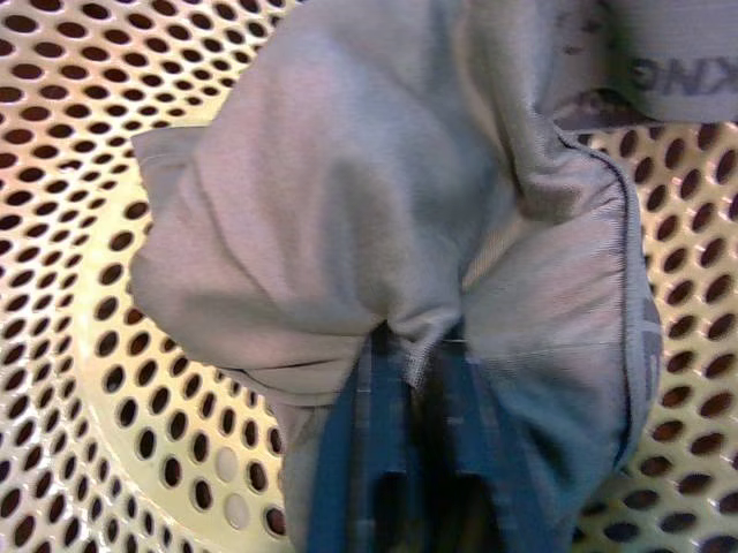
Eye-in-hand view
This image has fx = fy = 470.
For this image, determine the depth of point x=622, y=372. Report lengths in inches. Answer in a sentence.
Point x=622, y=372 appears at a camera distance of 3.8 inches.
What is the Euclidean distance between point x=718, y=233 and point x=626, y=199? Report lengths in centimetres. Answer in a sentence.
Between point x=718, y=233 and point x=626, y=199, the distance is 5.6 centimetres.
